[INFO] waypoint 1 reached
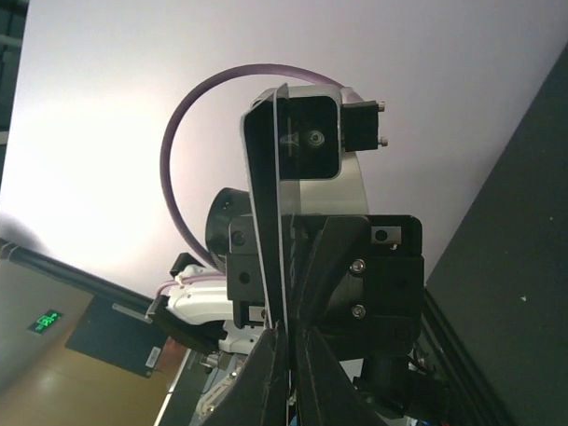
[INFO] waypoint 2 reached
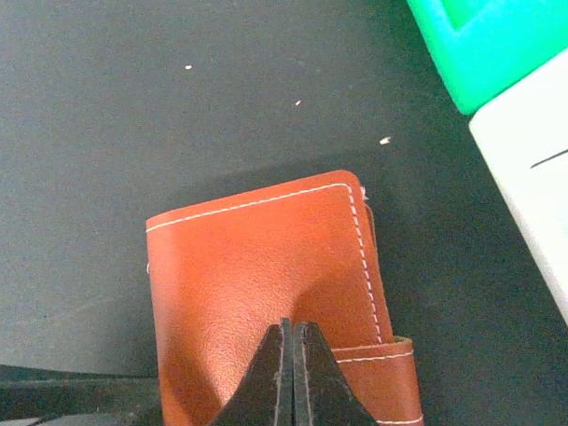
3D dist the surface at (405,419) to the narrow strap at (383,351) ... 1.7 cm
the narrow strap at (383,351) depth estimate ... 9.1 cm
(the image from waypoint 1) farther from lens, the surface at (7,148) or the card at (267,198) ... the surface at (7,148)
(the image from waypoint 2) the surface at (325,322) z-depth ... 9.9 cm
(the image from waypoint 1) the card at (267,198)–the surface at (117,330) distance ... 100.2 cm
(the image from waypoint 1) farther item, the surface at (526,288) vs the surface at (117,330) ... the surface at (117,330)
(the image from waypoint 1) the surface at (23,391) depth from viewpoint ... 275.8 cm
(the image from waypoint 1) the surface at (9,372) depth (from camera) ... 282.8 cm
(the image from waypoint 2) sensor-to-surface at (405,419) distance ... 8.9 cm
